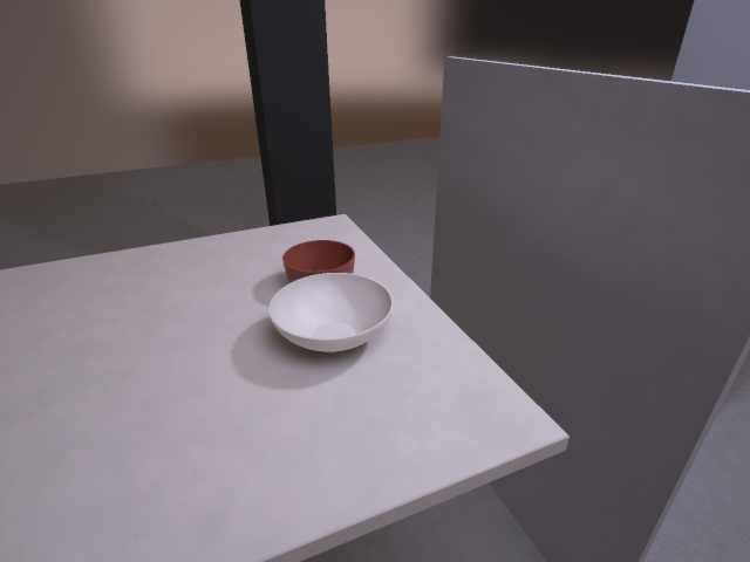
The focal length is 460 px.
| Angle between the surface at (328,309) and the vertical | 55° |
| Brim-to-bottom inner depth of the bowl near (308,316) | 66 millimeters |
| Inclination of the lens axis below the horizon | 30° |
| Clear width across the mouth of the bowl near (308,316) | 197 millimeters |
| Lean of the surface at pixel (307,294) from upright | 37° |
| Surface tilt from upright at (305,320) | 55° |
